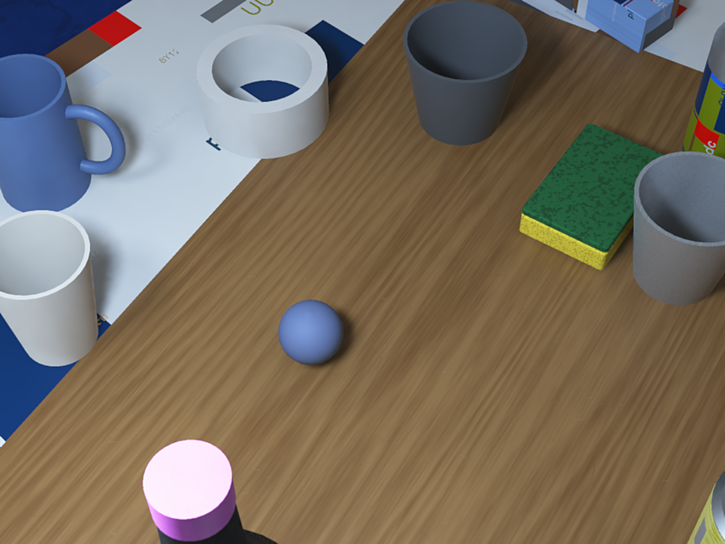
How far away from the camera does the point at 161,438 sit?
2.504ft

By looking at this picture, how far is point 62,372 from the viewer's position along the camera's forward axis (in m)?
0.80

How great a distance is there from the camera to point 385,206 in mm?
883

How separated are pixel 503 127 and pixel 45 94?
0.35m

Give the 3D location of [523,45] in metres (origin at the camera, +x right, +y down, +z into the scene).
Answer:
(0.118, -0.166, 0.876)

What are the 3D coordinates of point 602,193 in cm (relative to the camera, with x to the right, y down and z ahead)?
(17.1, -5.6, 85.5)

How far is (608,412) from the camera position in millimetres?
773

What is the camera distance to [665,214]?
2.753 feet

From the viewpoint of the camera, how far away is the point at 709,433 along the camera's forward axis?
763 mm

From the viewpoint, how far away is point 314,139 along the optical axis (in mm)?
924

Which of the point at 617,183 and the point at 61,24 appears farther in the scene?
the point at 61,24

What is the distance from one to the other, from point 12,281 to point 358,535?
281mm

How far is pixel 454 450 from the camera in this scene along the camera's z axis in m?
0.76

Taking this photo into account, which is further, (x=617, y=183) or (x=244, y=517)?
(x=617, y=183)

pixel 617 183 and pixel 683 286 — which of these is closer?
pixel 683 286

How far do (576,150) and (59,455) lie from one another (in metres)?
0.42

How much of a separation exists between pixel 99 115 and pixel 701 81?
0.42m
